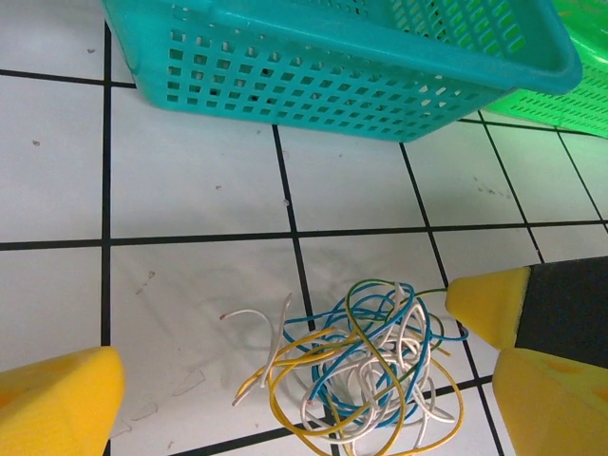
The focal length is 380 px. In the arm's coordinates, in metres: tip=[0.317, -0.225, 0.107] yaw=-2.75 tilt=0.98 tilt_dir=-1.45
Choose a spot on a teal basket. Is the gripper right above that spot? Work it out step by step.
Teal basket: pixel (264, 47)
Where the gripper would land: (229, 390)
Gap right in the picture ≈ -0.014 m (measured parallel to the ground, though from here the point appears right of the landing spot)
Gap up in the picture ≈ 0.132 m
Picture right, in the arm's axes = (cos(yaw), sin(yaw)) = (cos(-2.75), sin(-2.75)) = (-0.924, -0.382)
Picture up, in the arm's axes = (-sin(yaw), cos(yaw)) = (0.382, -0.924)
Move = gap right × picture right + gap up × picture up = -0.014 × (-0.924, -0.382) + 0.132 × (0.382, -0.924) = (0.063, -0.117) m
Target = tip + move = (0.317, -0.225) + (0.063, -0.117) = (0.380, -0.342) m
Length of the move = √(0.063² + (-0.117)²) = 0.133 m
Lined up (within 0.02 m)? 0.133 ≥ 0.02, so no
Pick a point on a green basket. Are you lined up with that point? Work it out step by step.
Green basket: pixel (581, 109)
Where the gripper would land: (229, 390)
Gap right in the picture ≈ 0.278 m
Gap up in the picture ≈ 0.230 m
Picture right, in the arm's axes = (cos(yaw), sin(yaw)) = (cos(-2.75), sin(-2.75)) = (-0.924, -0.382)
Picture up, in the arm's axes = (-sin(yaw), cos(yaw)) = (0.382, -0.924)
Move = gap right × picture right + gap up × picture up = 0.278 × (-0.924, -0.382) + 0.230 × (0.382, -0.924) = (-0.169, -0.319) m
Target = tip + move = (0.317, -0.225) + (-0.169, -0.319) = (0.148, -0.544) m
Length of the move = √((-0.169)² + (-0.319)²) = 0.361 m
Lined up (within 0.02 m)? 0.361 ≥ 0.02, so no
